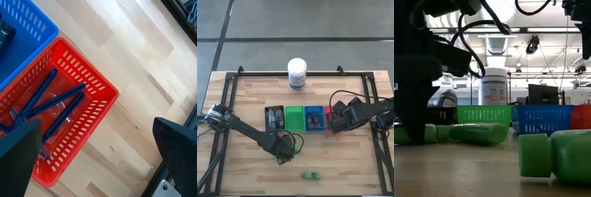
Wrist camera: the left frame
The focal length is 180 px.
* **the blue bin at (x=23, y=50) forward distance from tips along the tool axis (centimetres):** 17
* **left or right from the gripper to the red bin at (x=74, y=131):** left
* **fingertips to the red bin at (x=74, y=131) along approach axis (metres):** 0.13
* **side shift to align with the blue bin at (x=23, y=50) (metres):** 0.10 to the left
